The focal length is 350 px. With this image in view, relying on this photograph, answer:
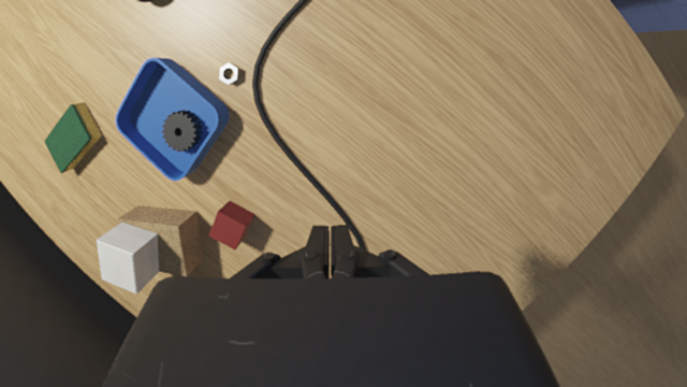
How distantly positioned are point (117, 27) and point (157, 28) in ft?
0.205

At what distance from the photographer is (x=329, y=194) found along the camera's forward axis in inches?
14.55

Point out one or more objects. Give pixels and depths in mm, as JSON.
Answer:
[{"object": "box", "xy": [171, 235], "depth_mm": 354}, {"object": "nut", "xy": [224, 71], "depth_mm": 334}, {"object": "block", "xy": [129, 257], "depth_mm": 308}, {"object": "gear", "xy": [176, 130], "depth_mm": 348}, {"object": "cube", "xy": [231, 225], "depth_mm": 358}, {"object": "tray", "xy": [159, 102], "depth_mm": 352}]

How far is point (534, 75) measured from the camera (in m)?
0.314

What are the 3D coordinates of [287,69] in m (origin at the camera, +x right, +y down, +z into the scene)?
(-0.056, -0.124, 0.335)

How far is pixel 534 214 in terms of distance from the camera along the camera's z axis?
361 millimetres

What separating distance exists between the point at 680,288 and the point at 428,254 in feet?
5.978

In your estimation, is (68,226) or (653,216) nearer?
(68,226)

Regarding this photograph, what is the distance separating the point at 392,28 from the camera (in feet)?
1.029

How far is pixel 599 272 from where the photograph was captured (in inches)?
45.56

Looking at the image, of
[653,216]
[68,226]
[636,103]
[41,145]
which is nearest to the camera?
[636,103]

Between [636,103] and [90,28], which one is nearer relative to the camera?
[636,103]

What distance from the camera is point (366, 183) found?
366 millimetres

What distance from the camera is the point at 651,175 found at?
101.1 cm

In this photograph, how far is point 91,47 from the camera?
33.7 centimetres

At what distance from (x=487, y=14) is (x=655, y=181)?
131.5 cm

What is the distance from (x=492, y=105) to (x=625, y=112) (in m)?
0.178

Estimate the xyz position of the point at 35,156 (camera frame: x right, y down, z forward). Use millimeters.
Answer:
(-471, -57, 393)
